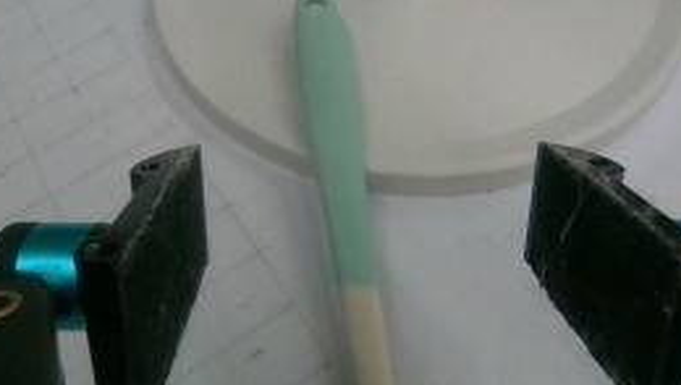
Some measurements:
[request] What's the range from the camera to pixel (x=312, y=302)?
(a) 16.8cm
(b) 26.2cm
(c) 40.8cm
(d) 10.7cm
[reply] a
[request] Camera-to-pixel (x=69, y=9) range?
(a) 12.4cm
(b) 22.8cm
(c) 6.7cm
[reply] b
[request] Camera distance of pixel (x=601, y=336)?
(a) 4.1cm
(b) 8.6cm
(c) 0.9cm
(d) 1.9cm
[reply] b
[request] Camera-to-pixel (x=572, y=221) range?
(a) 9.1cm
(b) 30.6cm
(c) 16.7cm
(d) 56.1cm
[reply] a
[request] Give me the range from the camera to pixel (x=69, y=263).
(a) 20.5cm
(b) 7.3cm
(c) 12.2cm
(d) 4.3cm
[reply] b
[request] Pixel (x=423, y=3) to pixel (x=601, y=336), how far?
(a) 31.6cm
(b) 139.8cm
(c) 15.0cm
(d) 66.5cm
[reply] c
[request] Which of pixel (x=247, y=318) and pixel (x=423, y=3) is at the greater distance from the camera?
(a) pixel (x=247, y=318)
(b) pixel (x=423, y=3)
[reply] b
